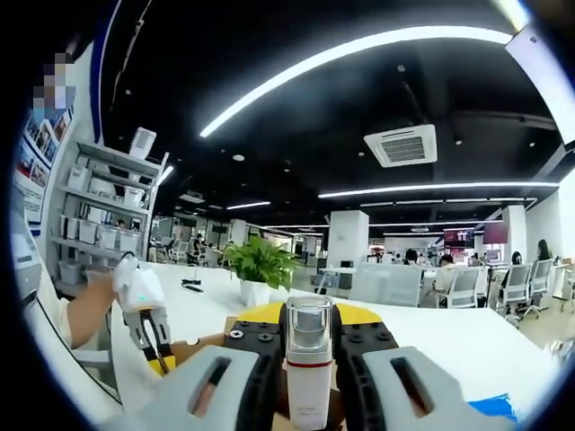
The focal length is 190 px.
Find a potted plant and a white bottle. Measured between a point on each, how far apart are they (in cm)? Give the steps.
Potted plant: pixel (259, 269), depth ≈ 78.5 cm
White bottle: pixel (308, 373), depth ≈ 8.1 cm
Gap in the image plane ≈ 23.6 cm
Depth gap = 78.5 - 8.1 = 70.4 cm
Distance = √(gap in the image plane² + depth gap²) = √(23.6² + 70.4²) = 74.3 cm
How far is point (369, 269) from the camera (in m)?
1.166
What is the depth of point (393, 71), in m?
1.383
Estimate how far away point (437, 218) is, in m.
4.632
